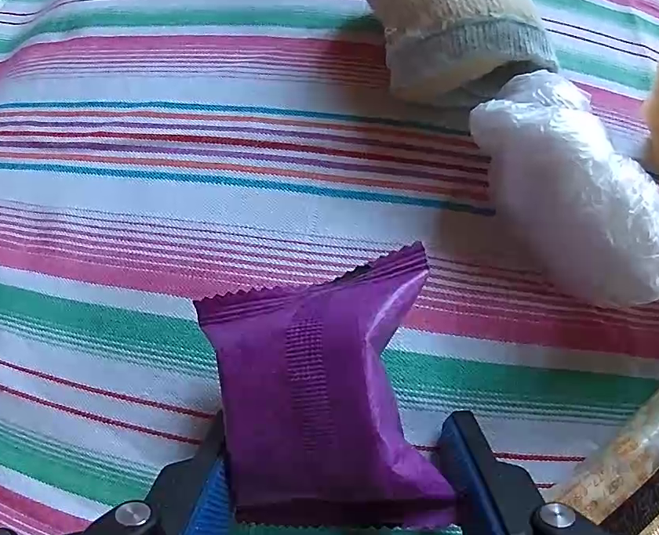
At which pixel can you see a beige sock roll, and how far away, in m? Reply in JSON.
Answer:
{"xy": [453, 10], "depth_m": 0.121}

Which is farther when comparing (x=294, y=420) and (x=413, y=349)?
(x=413, y=349)

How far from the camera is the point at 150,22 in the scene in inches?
7.17

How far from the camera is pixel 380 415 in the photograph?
3.38 inches

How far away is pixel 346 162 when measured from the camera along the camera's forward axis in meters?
0.15

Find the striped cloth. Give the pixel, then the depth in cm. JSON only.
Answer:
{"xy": [119, 155], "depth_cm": 15.7}

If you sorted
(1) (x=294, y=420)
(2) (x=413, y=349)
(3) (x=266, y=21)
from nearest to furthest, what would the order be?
(1) (x=294, y=420) < (2) (x=413, y=349) < (3) (x=266, y=21)

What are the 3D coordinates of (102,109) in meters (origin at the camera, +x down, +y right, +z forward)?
(-0.062, -0.089, 0.165)

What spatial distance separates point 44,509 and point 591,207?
177mm

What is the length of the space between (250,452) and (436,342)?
6.0 centimetres

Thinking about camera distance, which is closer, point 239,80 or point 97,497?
point 97,497

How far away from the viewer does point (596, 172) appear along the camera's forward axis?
4.03 inches

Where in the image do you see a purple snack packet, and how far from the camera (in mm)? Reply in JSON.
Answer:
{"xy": [311, 382], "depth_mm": 90}

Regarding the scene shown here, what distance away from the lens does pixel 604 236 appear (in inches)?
4.01

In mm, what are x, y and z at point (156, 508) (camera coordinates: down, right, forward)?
(43, -31, 74)

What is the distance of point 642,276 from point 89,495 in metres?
0.16

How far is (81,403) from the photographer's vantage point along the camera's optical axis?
0.13 metres

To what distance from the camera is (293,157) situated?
151mm

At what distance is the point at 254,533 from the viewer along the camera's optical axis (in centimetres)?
11.3

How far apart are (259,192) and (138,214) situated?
0.134ft
